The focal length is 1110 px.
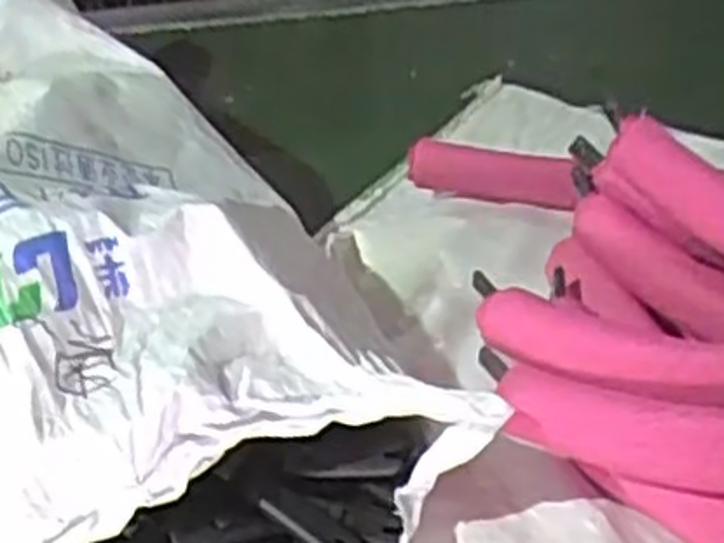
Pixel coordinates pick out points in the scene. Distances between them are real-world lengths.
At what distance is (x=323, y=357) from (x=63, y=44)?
0.398 metres

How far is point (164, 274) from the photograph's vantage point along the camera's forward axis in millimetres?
723

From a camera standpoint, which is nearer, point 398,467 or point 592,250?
point 398,467

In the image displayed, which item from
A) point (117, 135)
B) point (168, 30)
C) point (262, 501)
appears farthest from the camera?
point (168, 30)

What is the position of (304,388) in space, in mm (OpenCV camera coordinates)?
(-37, 75, 711)

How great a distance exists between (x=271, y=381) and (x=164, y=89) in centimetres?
35.4

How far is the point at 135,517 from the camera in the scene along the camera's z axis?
66.5 centimetres

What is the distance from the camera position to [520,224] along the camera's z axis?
1052 millimetres

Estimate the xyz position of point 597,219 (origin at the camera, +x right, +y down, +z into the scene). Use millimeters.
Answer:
(171, -37, 829)

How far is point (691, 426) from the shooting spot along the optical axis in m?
0.636

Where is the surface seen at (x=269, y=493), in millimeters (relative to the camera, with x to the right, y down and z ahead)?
(-60, 143, 703)

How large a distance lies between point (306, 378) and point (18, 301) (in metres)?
0.190

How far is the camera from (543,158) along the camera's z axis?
1.086m

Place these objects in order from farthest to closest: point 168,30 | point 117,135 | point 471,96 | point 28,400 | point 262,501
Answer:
point 168,30
point 471,96
point 117,135
point 262,501
point 28,400

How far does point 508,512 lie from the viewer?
75.3cm

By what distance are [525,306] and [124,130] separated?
35.5cm

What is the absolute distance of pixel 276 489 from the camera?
0.708 metres

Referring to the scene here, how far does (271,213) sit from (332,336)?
0.728 feet

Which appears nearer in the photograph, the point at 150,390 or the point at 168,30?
the point at 150,390

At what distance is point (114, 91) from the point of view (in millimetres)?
912

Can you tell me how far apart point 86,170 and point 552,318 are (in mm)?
363

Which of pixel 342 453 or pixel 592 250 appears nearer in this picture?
pixel 342 453

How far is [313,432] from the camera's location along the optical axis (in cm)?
70.8
